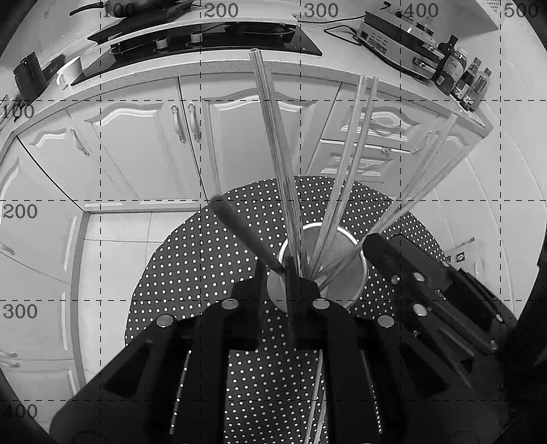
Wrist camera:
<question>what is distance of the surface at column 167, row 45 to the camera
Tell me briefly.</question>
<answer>Depth: 374 millimetres.</answer>
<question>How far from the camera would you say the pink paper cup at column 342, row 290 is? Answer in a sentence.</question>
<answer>Its depth is about 179 millimetres.</answer>
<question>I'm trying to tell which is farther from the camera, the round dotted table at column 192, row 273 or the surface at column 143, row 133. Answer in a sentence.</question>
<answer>The surface at column 143, row 133 is deeper.</answer>
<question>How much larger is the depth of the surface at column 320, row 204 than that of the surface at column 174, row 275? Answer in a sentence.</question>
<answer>The surface at column 320, row 204 sits 75 millimetres further back.</answer>
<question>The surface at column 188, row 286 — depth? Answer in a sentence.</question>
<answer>That's 236 millimetres.</answer>
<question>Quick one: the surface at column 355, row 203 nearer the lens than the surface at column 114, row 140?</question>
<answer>Yes.</answer>
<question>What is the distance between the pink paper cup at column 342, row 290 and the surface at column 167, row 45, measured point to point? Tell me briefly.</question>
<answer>Around 646 millimetres, point to point.</answer>
